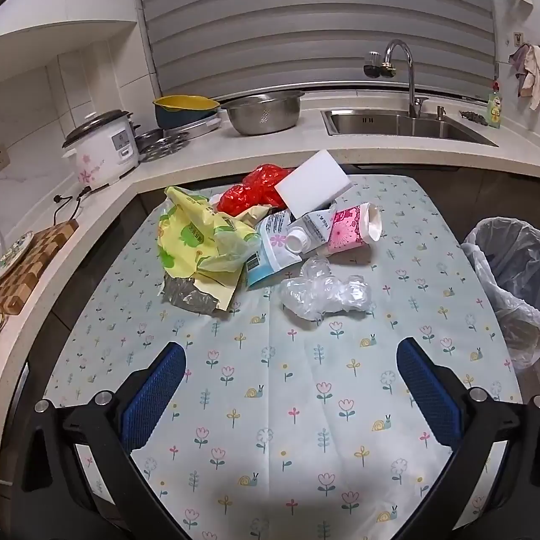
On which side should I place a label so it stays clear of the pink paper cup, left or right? left
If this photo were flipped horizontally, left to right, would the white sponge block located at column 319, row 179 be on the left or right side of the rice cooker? left
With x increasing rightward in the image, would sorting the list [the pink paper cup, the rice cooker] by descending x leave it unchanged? yes
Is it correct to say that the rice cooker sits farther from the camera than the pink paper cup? yes
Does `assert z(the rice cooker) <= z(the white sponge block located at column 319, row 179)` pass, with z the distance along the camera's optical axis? no
